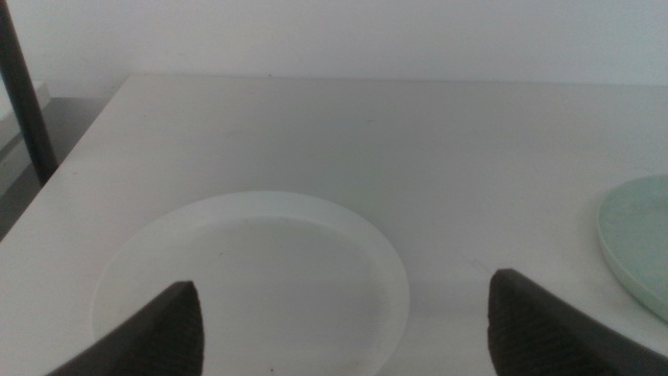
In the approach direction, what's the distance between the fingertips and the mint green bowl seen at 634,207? 11.2 in.
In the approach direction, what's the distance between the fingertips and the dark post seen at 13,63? 11.0 in.
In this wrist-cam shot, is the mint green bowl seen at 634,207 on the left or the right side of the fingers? right
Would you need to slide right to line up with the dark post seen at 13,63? no
